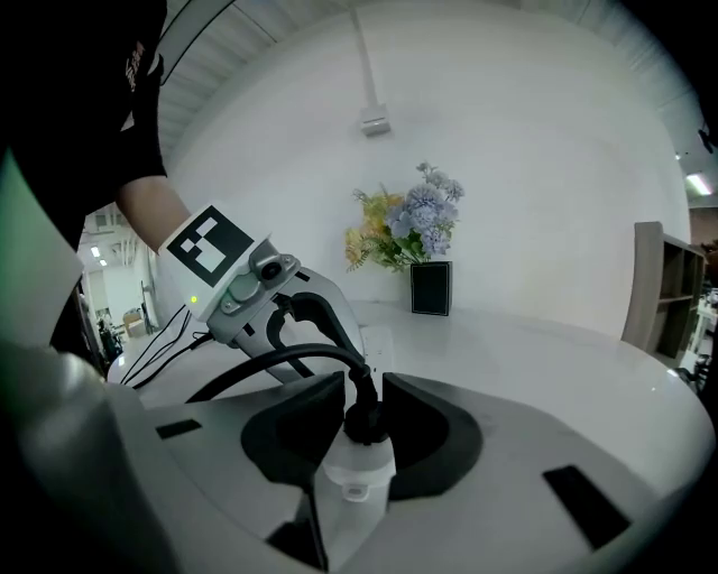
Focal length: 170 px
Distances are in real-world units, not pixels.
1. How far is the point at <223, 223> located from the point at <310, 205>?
0.499 metres
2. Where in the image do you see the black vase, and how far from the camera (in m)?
<429, 288>, 0.373 metres
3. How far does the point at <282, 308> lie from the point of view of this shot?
0.159 metres
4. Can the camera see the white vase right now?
no
